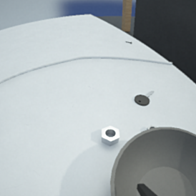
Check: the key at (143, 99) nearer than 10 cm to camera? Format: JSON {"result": false}
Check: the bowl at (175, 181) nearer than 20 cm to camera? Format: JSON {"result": true}
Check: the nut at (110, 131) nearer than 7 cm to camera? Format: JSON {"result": false}
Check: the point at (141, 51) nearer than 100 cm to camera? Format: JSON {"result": true}
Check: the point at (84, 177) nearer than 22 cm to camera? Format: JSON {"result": true}
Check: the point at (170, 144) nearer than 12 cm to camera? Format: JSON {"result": false}
